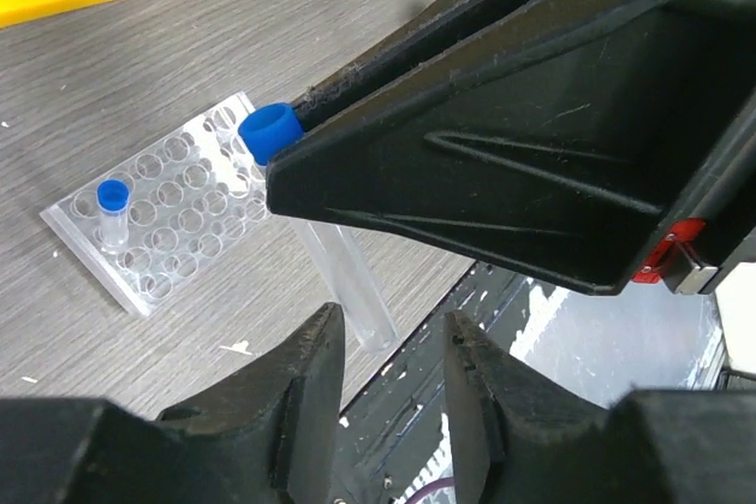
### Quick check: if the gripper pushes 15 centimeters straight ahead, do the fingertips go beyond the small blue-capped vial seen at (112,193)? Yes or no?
Yes

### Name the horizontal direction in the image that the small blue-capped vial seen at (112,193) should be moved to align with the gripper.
Right

